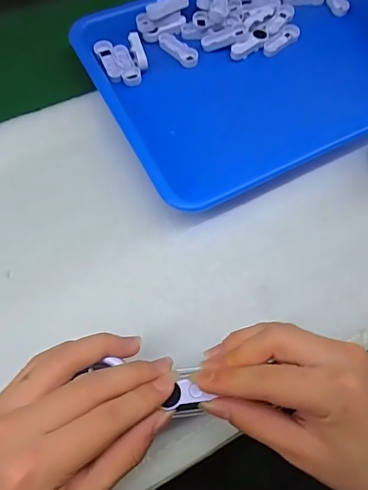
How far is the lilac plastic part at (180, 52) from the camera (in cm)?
43.3
